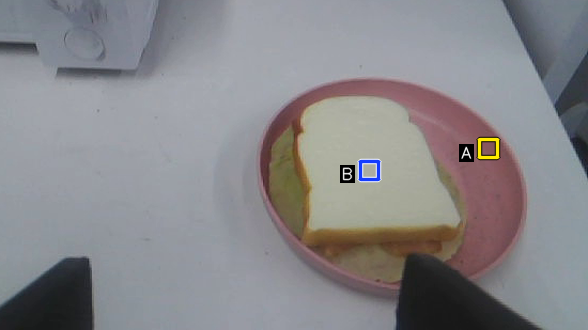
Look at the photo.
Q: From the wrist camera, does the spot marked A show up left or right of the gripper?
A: right
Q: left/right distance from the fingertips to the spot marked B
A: right: 3.8 in
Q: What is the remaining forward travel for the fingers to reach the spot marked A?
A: 12.1 in
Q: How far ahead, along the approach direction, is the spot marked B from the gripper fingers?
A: 10.3 in
